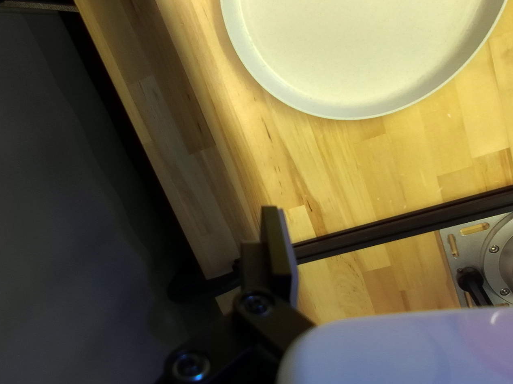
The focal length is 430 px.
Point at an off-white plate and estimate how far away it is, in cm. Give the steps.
Pixel: (350, 56)
Endpoints: (240, 58), (471, 58)
Span in the image = 471 - 240 = 231 px
Real span ≈ 21.4 cm
Distance = focal length * real span / span in the image = 430 * 21.4 / 231 = 39.8 cm
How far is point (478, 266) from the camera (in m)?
0.477
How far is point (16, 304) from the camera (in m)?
0.407
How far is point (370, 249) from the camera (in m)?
0.497
